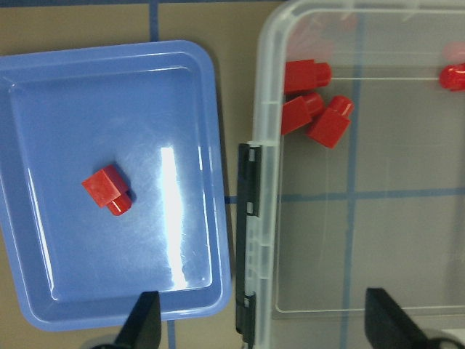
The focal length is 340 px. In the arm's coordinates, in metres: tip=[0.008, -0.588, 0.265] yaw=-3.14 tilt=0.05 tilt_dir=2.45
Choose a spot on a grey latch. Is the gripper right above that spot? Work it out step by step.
Grey latch: at (243, 216)
Going straight down, the gripper lands at: (245, 228)
Gap right in the picture ≈ -0.001 m
Gap up in the picture ≈ 0.009 m
Picture right, in the arm's axes = (cos(yaw), sin(yaw)) = (cos(-3.14), sin(-3.14)) = (-1.000, -0.002)
Picture up, in the arm's axes = (-sin(yaw), cos(yaw)) = (0.002, -1.000)
Move = gap right * picture right + gap up * picture up = -0.001 * (-1.000, -0.002) + 0.009 * (0.002, -1.000) = (0.001, -0.009) m
Target = tip + move = (0.008, -0.588) + (0.001, -0.009) = (0.009, -0.597) m
Length of the move = sqrt(0.001^2 + (-0.009)^2) = 0.009 m
Lined up (within 0.02 m)? 0.009 < 0.02, so yes
